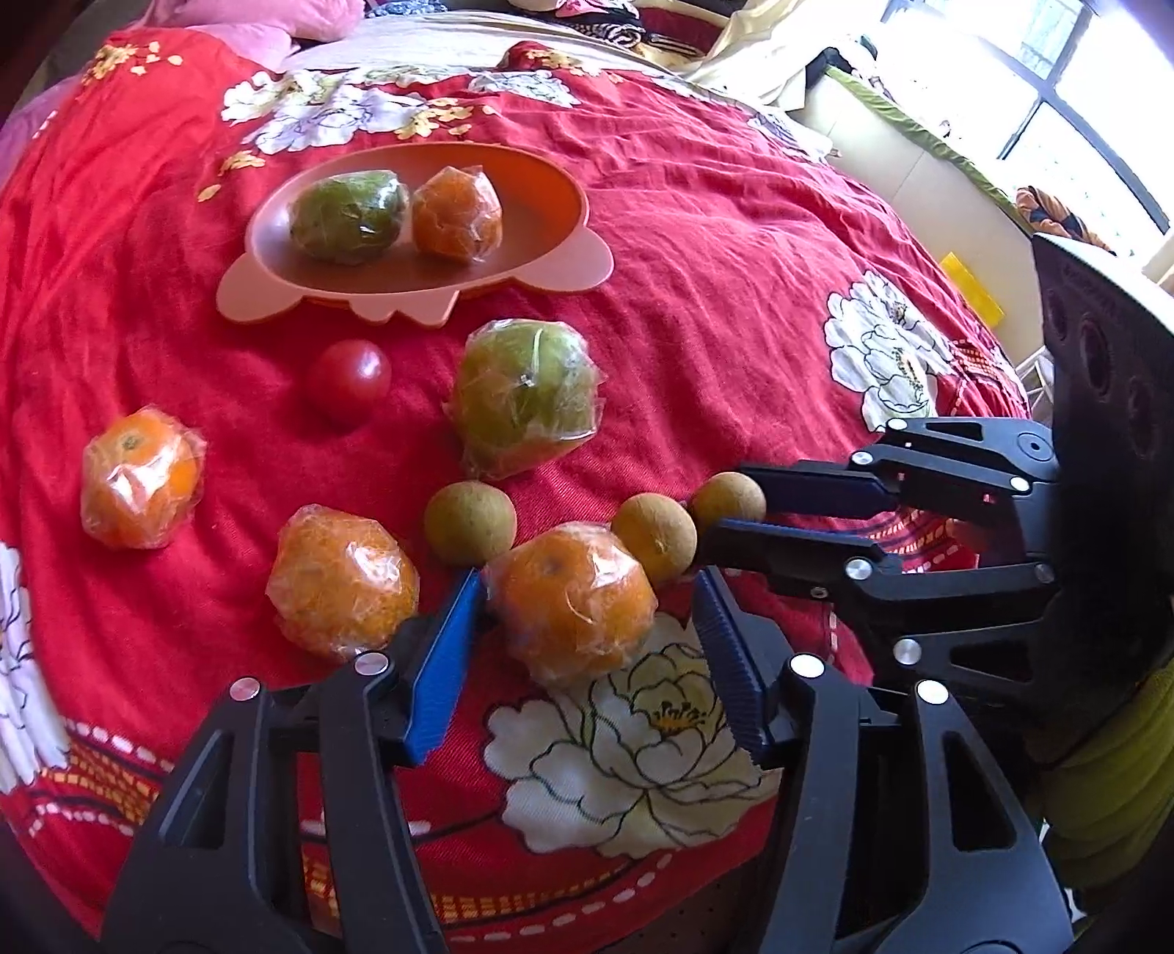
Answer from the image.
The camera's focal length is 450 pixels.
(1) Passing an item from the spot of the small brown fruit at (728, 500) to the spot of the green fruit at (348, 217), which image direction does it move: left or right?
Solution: left
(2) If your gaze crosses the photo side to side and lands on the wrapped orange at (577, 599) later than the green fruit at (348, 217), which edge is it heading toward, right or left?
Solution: right
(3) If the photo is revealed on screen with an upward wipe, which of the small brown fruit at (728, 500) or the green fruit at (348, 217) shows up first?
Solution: the small brown fruit
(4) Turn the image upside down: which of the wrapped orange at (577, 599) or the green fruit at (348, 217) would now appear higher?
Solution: the wrapped orange
